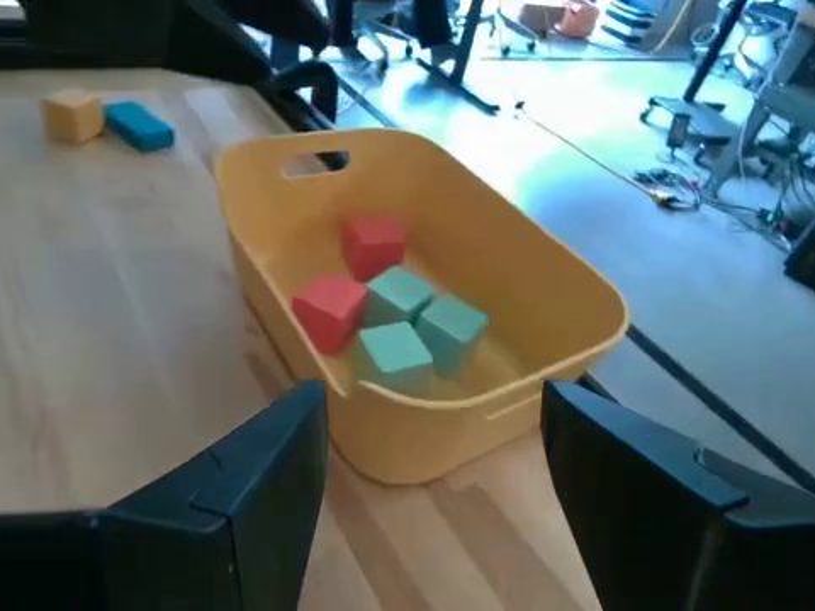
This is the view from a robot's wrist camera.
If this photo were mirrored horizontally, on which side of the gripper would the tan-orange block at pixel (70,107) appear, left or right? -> right
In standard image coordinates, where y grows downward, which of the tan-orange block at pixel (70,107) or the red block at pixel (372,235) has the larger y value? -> the red block
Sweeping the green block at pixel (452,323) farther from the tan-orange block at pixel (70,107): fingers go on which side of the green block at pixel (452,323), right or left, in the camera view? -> left
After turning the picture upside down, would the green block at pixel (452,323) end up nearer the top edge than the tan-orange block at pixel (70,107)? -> yes
